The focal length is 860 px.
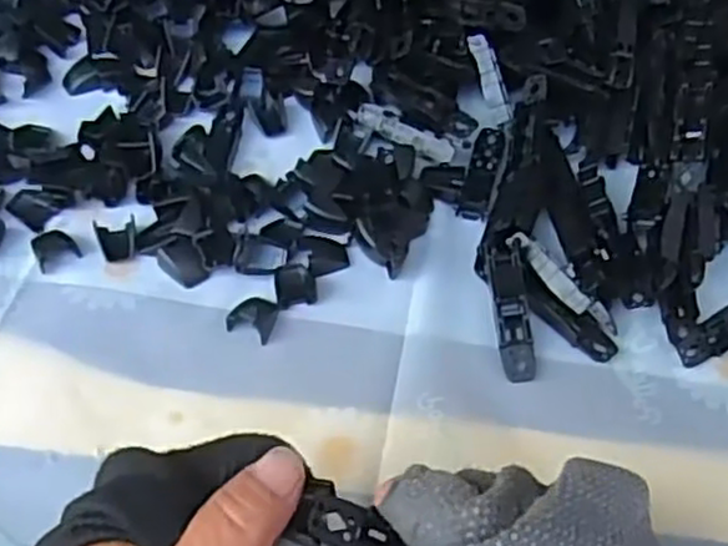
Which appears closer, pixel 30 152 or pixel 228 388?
pixel 228 388

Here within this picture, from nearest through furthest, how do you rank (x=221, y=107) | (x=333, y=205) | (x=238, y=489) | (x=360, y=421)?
(x=238, y=489) < (x=360, y=421) < (x=333, y=205) < (x=221, y=107)

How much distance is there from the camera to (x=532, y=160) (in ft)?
1.414

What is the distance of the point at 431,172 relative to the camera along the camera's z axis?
1.445 feet

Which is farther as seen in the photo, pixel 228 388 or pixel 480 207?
pixel 480 207

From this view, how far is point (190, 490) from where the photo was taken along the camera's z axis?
0.817 ft

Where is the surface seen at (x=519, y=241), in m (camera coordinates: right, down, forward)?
(0.074, -0.015, 0.407)

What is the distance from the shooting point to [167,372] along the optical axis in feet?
1.237

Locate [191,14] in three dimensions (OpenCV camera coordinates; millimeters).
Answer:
(-101, -152, 507)

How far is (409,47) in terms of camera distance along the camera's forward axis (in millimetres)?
463

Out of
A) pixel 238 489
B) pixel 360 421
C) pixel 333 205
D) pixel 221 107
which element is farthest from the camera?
pixel 221 107

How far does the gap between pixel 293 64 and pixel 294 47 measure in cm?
1.0

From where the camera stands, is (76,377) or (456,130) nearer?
(76,377)

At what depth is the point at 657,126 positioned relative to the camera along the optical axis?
1.433ft

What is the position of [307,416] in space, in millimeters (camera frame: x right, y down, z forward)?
(-24, 61, 367)

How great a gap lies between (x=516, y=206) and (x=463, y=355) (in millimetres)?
80

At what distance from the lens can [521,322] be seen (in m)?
0.386

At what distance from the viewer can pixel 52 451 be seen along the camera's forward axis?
0.358m

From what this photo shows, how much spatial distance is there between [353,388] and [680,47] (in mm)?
253

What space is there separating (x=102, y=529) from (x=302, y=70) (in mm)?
309

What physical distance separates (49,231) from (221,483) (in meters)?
0.209

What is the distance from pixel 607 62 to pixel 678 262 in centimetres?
12.2

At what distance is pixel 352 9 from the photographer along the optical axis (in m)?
0.477
